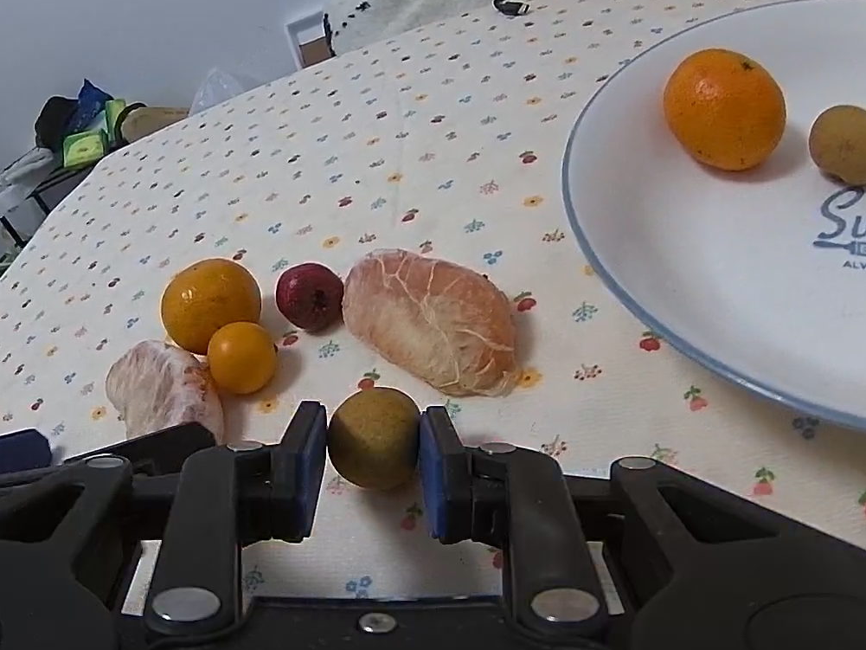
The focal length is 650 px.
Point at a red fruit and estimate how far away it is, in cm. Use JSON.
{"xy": [308, 291], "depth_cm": 22.7}
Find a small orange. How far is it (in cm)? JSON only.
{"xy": [721, 104], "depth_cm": 18.1}
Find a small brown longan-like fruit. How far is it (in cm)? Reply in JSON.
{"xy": [846, 143], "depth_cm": 16.2}
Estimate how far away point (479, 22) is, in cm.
43.9
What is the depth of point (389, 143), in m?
0.34
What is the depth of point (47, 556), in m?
0.06
